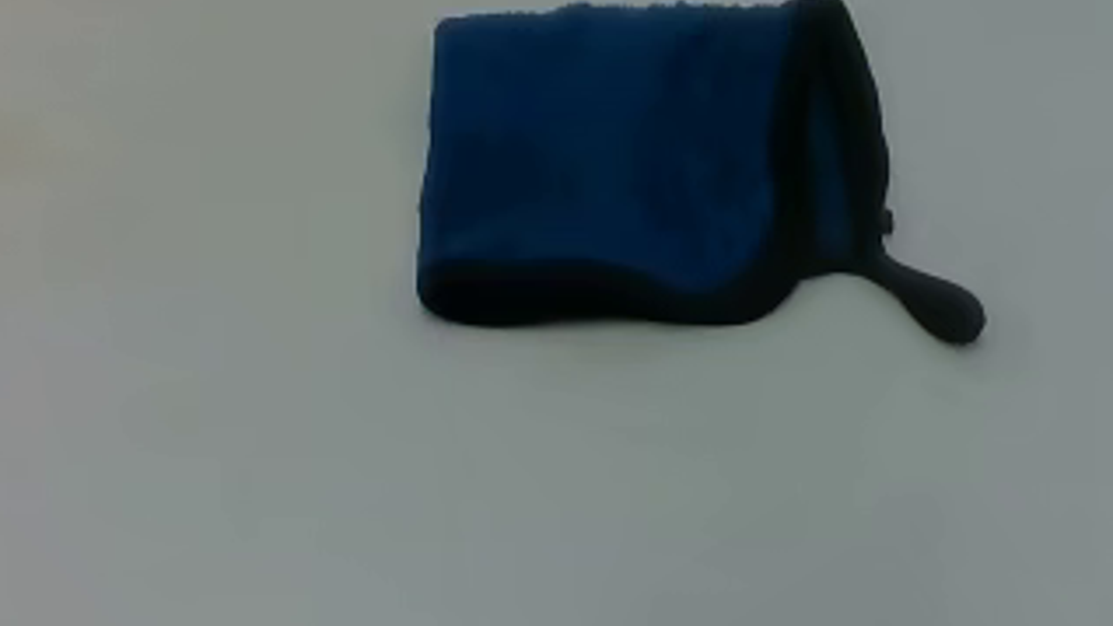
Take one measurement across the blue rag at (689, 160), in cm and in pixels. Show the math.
True size ≈ 12.4 cm
Edges: (433, 149), (888, 169)
Apparent size = √((888 - 433)² + (169 - 149)²) = 455 px
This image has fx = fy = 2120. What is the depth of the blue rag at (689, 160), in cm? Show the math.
Distance from the camera = focal length × true size / apparent size = 2120 × 12.4 / 455 = 57.8 cm
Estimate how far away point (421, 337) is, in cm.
56.3
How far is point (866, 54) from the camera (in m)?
0.600
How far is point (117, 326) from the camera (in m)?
0.567
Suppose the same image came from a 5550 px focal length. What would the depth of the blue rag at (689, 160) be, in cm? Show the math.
Distance from the camera = focal length × true size / apparent size = 5550 × 12.4 / 455 = 151.3 cm
